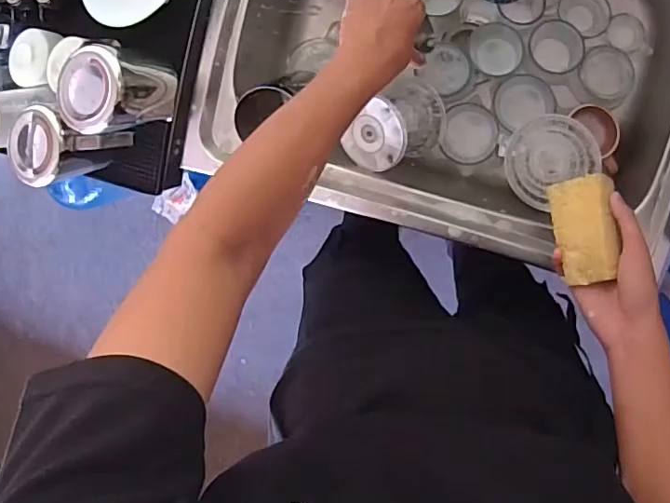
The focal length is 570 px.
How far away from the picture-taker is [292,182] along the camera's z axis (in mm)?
410

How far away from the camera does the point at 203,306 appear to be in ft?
1.062

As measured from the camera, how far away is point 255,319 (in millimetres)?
1753

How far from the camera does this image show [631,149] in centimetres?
70.2

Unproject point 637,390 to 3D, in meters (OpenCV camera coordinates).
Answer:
(0.262, 0.118, 0.438)

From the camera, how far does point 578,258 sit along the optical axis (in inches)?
20.68

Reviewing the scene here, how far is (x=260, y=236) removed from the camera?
15.30 inches

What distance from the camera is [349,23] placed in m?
0.536

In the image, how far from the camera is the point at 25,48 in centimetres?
66.8

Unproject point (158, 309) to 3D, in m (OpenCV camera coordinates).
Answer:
(-0.098, 0.030, 0.306)

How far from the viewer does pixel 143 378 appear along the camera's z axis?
272mm

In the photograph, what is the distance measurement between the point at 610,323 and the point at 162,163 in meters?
0.572

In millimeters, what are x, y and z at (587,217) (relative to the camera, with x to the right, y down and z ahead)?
(241, -36, 513)
